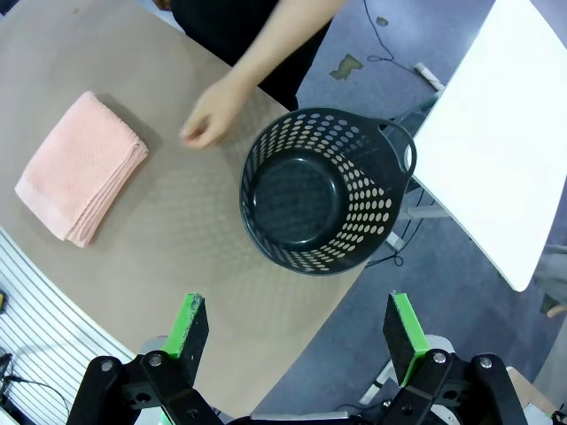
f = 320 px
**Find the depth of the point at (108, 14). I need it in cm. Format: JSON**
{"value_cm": 58.1}

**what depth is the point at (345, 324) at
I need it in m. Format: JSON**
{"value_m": 1.631}

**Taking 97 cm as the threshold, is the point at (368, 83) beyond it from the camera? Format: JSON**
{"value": true}

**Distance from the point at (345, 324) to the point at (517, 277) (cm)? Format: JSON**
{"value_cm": 100.9}

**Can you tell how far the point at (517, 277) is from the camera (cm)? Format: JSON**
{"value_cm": 78.5}

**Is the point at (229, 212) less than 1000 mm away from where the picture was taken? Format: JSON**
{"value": true}

